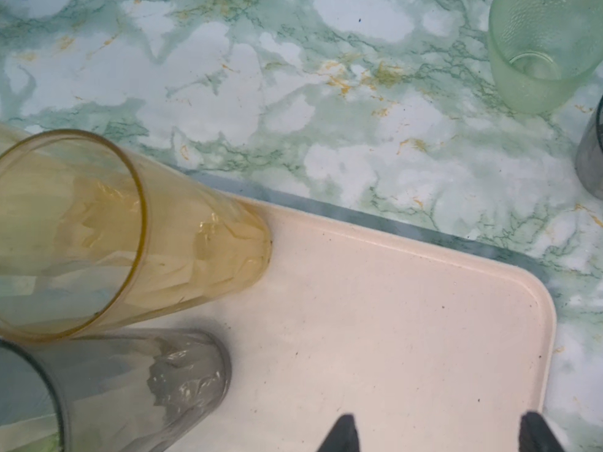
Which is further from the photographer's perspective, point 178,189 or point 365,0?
point 365,0

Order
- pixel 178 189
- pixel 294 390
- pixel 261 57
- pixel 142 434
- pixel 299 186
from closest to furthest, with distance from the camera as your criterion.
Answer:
pixel 178 189 < pixel 142 434 < pixel 294 390 < pixel 299 186 < pixel 261 57

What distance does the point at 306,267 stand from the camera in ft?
1.048

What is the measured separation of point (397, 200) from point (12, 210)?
0.210 metres

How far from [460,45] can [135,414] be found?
305 millimetres

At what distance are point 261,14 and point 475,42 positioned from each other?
181 mm

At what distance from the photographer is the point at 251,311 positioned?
33.0 cm

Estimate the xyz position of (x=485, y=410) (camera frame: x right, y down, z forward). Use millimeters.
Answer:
(124, 118, 264)

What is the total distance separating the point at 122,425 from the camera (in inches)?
9.11

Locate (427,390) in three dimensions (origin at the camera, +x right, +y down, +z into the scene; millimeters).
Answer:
(88, 107, 279)

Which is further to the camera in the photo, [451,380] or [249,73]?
[249,73]

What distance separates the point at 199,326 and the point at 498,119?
0.267m

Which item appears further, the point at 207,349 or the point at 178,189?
the point at 207,349

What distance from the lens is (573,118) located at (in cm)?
26.7

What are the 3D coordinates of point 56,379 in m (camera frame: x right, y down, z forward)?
(-0.091, 0.056, 0.203)

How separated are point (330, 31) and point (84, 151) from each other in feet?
0.669

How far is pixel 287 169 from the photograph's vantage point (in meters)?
0.338

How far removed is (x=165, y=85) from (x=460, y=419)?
0.336 m

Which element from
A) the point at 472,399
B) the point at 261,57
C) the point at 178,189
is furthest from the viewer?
the point at 261,57

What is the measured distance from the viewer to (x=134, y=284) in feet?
0.652

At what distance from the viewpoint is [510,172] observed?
0.278 metres

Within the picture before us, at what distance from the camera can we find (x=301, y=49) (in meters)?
0.348

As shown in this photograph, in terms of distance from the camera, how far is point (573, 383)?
0.810 feet
